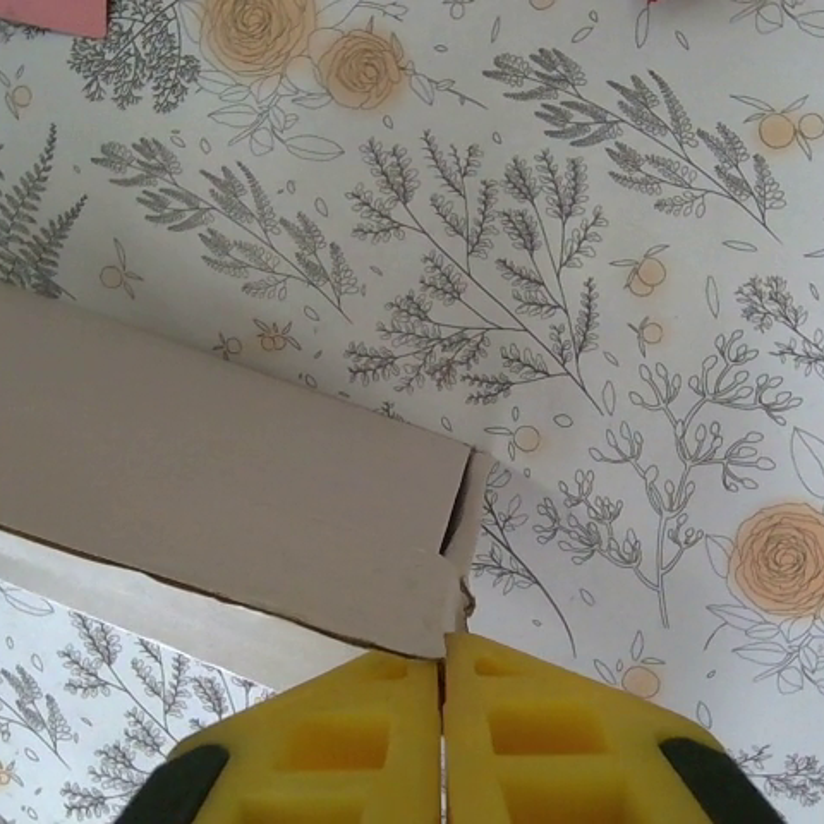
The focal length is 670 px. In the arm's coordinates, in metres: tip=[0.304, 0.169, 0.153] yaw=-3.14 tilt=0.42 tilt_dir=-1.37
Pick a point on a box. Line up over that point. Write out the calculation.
Box: pixel (71, 430)
Where the gripper would land: (470, 501)
Gap right in the image ≈ -0.069 m
Gap up in the image ≈ 0.032 m
Image right, in the arm's axes = (cos(yaw), sin(yaw)) = (cos(-3.14), sin(-3.14)) = (-1.000, -0.002)
Image up, in the arm's axes = (-sin(yaw), cos(yaw)) = (0.002, -1.000)
Move = gap right × image right + gap up × image up = -0.069 × (-1.000, -0.002) + 0.032 × (0.002, -1.000) = (0.069, -0.032) m
Goal = tip + move = (0.304, 0.169) + (0.069, -0.032) = (0.373, 0.137) m
Distance to move = √(0.069² + (-0.032)²) = 0.076 m
Lined up before moving (within 0.02 m)? 0.076 ≥ 0.02, so no
